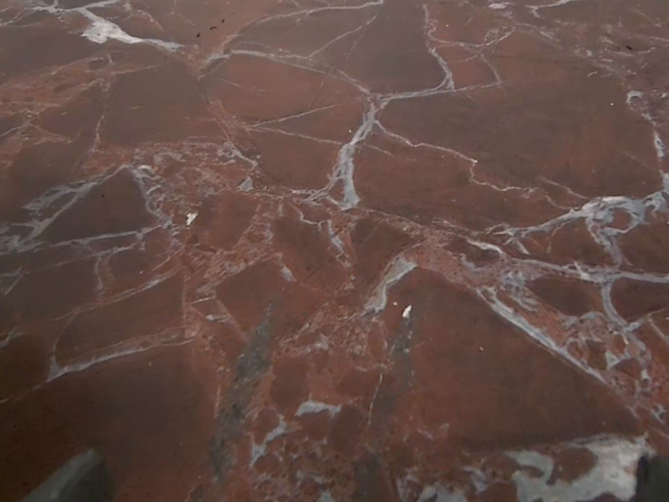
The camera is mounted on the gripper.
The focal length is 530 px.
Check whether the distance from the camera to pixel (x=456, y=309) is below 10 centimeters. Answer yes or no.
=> No.
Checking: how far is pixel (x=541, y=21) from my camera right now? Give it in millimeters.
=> About 345 millimeters.
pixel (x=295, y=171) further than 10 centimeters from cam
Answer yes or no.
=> Yes.
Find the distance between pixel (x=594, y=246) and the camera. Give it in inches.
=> Maybe 9.1 inches.
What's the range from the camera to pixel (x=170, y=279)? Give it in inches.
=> 8.7 inches from the camera.
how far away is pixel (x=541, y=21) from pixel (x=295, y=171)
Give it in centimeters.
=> I'd say 21.5 centimeters.
